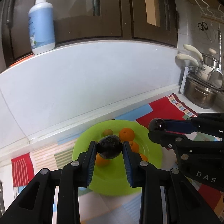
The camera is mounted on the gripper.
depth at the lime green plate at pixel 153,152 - 23.1 cm
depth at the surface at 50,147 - 24.5 cm
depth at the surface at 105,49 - 22.4 cm
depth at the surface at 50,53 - 16.5 cm
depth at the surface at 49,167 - 21.0 cm
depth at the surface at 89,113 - 29.8 cm
